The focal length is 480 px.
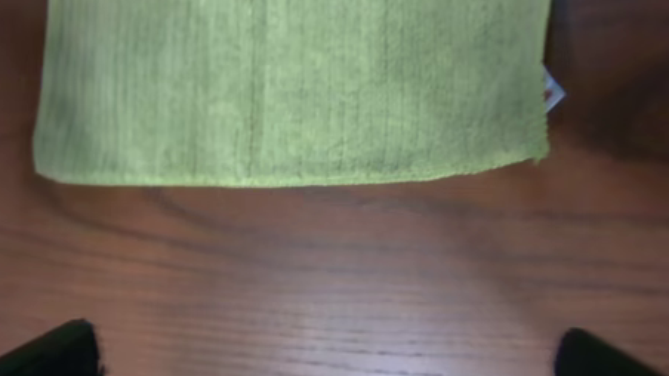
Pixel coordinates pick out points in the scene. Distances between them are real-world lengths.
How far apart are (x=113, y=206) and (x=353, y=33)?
0.580 feet

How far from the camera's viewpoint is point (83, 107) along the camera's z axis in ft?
0.99

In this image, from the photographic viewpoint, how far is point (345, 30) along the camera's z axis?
23.7cm

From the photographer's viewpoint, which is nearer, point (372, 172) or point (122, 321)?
point (372, 172)

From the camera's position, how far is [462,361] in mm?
210

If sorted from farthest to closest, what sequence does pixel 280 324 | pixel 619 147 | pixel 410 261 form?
pixel 280 324 > pixel 410 261 > pixel 619 147

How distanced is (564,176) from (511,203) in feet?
0.08

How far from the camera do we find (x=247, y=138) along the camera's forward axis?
0.834 feet

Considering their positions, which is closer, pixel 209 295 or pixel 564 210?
pixel 564 210

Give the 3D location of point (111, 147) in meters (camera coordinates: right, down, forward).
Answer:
(-0.137, -0.025, 0.291)

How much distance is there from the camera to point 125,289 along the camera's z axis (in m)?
0.28

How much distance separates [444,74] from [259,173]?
105mm

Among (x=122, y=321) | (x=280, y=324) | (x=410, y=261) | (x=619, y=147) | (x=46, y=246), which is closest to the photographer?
(x=619, y=147)

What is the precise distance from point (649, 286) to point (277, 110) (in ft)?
0.59

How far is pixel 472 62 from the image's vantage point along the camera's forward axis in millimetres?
214

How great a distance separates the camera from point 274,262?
0.809 feet

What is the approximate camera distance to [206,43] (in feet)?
0.88

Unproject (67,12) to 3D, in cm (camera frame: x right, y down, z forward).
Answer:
(-17.7, -11.6, 31.2)

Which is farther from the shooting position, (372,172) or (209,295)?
(209,295)

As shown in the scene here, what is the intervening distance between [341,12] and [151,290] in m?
0.19

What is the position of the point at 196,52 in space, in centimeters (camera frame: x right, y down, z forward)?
(-7.9, -7.7, 27.1)

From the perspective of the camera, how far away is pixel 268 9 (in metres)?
0.25
